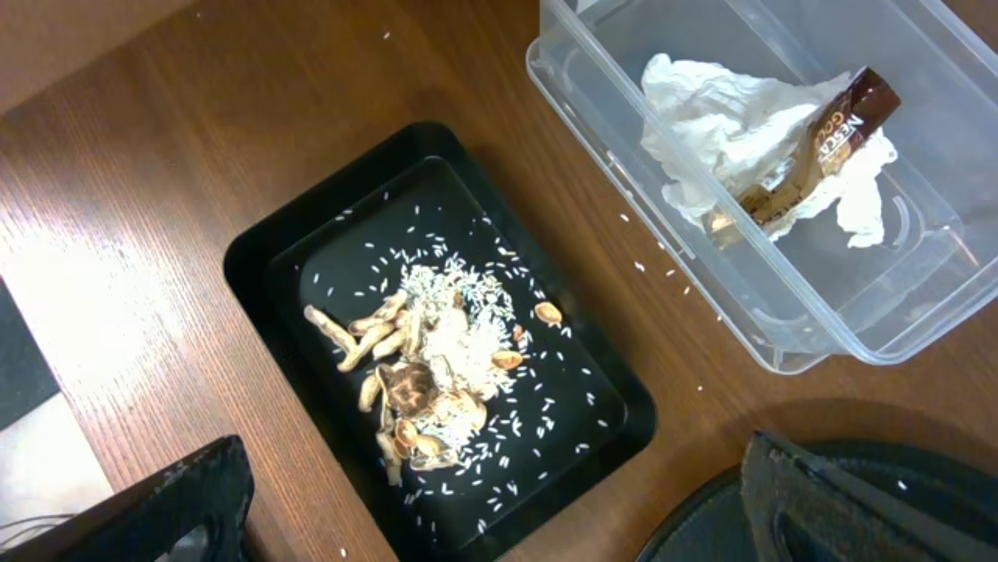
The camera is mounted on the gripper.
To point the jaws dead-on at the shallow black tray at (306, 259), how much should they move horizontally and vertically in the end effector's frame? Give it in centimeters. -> Move 14.7 centimeters left and 8.1 centimeters down.
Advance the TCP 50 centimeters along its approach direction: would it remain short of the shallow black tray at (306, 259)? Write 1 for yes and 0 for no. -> 0
